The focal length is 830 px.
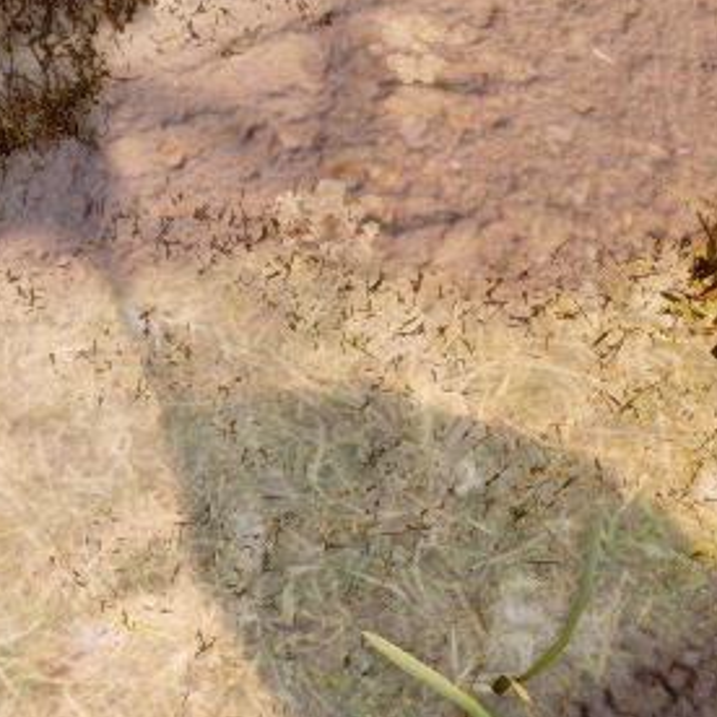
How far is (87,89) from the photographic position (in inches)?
223

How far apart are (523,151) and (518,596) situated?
303cm

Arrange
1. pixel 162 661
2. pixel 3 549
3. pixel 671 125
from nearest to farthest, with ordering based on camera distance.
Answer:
pixel 162 661 → pixel 3 549 → pixel 671 125

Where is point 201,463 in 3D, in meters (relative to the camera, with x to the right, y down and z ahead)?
(-0.82, 0.55, 4.18)

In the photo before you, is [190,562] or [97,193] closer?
[190,562]

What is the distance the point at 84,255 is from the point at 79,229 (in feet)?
0.71

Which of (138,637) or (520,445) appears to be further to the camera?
(520,445)

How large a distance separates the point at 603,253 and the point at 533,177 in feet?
2.21

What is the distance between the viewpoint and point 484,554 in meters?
4.05

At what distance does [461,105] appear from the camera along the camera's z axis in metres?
5.83

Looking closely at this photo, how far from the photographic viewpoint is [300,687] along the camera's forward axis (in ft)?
11.9

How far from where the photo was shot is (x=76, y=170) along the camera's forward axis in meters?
5.28

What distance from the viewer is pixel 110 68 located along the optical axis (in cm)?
587

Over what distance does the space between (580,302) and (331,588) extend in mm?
2361

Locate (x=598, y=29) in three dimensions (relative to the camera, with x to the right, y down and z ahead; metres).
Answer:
(1.73, -2.39, 6.48)

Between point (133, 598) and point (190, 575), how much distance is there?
29cm

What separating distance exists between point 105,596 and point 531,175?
3712 mm

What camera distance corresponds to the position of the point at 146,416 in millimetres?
4295

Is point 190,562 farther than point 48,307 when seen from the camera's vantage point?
No

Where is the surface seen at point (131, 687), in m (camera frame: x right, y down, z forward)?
(-1.03, 1.48, 3.57)

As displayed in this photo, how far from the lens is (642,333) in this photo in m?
5.07

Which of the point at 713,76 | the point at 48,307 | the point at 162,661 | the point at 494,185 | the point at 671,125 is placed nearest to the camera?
the point at 162,661

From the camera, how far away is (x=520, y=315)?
500 cm
